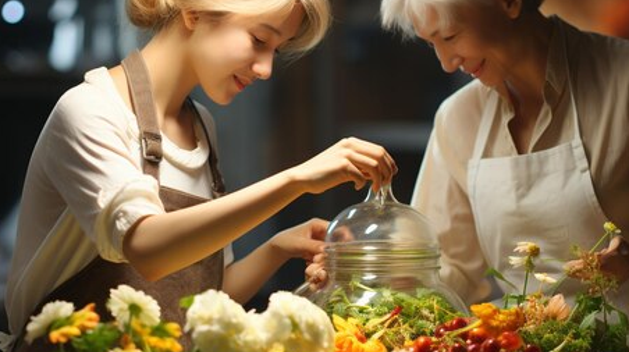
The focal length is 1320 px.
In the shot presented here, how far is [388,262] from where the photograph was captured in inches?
84.8

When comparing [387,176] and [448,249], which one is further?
[448,249]

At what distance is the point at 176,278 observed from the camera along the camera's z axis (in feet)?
8.15

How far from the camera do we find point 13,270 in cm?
247

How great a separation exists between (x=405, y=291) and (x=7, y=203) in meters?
3.15

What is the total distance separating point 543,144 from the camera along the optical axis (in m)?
2.91

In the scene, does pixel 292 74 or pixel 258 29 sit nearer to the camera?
pixel 258 29

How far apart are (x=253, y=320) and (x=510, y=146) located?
1.44m

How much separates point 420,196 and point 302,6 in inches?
30.7

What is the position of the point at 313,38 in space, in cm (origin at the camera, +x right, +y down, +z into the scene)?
(0, -27, 255)

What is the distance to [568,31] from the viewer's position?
2.96m

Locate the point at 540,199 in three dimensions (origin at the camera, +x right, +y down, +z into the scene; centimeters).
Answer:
(50, 5, 288)

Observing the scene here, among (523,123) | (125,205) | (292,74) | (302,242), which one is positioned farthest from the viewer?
(292,74)

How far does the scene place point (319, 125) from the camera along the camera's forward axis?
5.49 m

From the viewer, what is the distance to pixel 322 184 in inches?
83.4

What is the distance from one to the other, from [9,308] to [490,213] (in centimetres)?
108

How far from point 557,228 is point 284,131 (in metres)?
2.66

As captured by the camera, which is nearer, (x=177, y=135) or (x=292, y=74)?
(x=177, y=135)

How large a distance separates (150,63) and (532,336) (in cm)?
91

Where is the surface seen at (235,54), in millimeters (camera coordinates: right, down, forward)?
(-143, -220, 2398)

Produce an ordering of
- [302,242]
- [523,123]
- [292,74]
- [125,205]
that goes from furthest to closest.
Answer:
1. [292,74]
2. [523,123]
3. [302,242]
4. [125,205]

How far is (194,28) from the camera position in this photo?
245 cm

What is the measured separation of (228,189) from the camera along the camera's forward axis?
17.2ft
